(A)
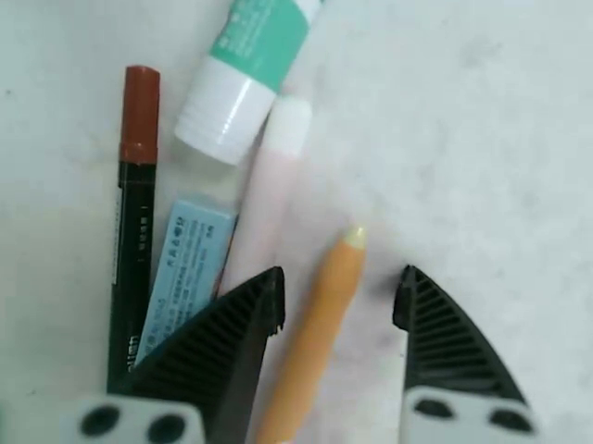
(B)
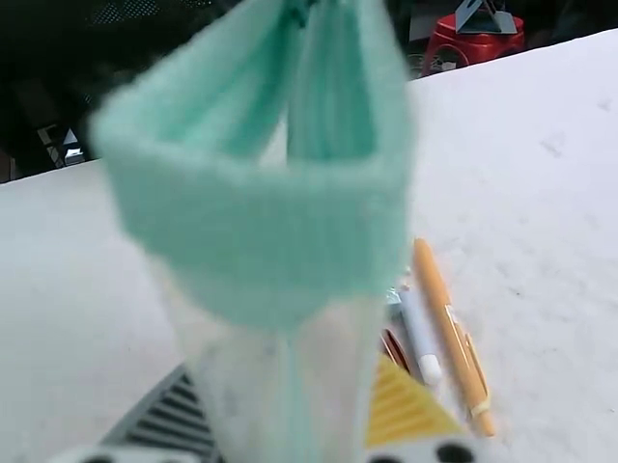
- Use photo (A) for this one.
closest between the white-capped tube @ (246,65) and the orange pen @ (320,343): the white-capped tube
